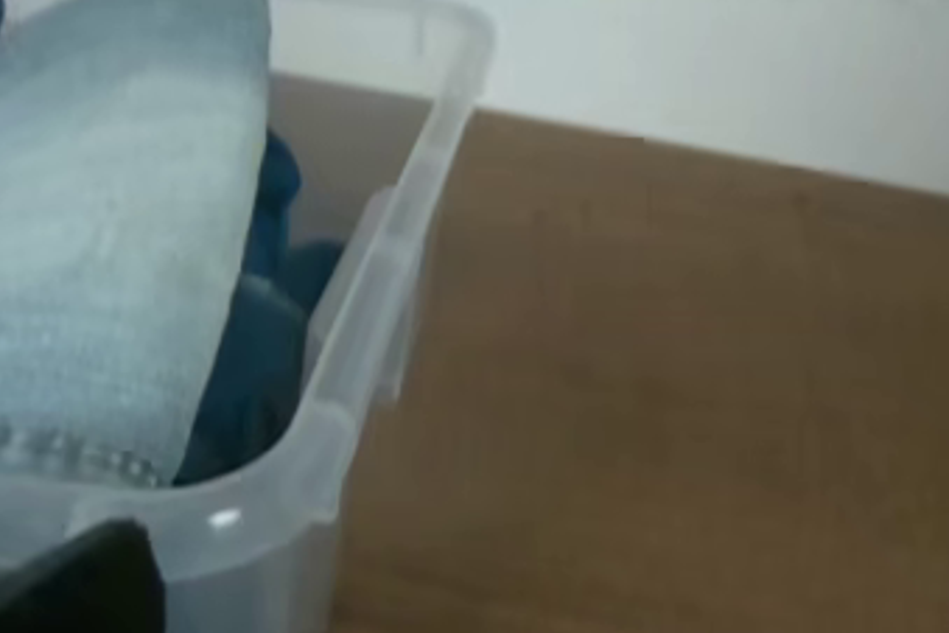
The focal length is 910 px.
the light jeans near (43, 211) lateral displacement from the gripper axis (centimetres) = 14 left
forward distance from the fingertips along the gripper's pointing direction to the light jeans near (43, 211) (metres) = 0.14
